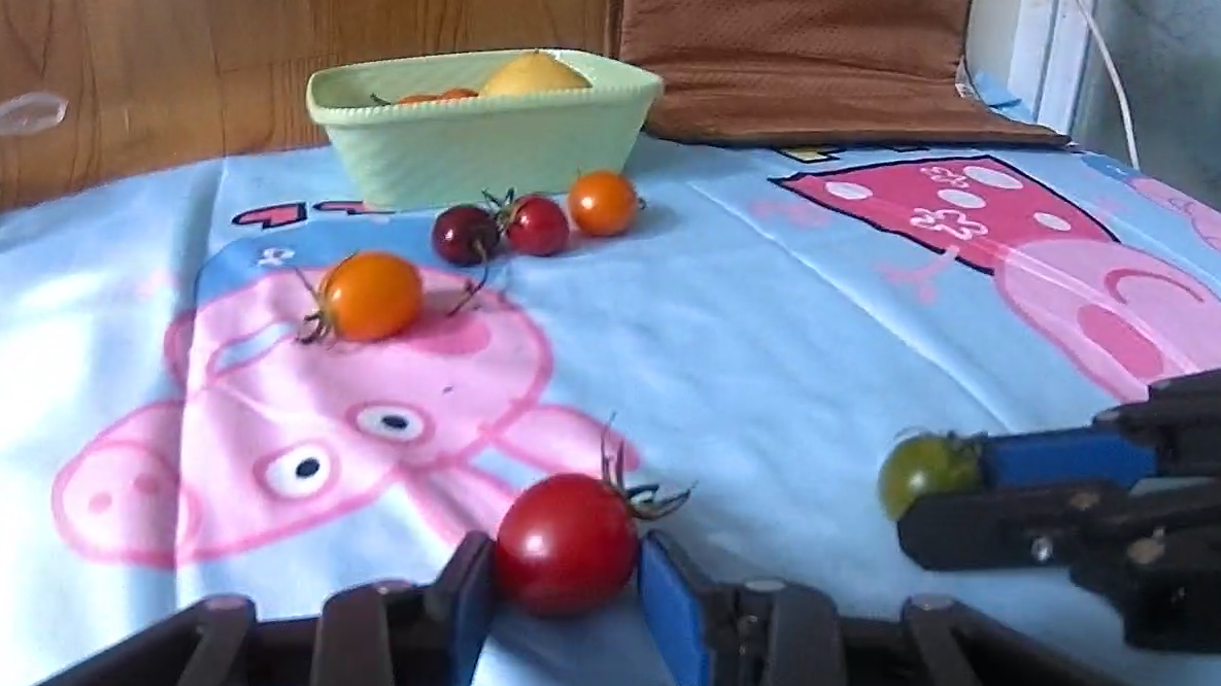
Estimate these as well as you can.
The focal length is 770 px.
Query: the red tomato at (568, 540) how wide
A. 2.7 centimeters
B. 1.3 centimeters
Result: A.
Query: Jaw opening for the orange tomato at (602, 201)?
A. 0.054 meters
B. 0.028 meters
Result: B.
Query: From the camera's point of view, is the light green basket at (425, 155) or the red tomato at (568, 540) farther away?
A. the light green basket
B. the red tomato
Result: A.
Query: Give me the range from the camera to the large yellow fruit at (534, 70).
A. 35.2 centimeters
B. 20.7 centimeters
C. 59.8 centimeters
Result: A.
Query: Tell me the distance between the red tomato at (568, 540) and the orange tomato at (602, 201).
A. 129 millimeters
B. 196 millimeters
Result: B.
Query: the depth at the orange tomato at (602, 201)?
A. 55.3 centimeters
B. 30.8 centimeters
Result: B.
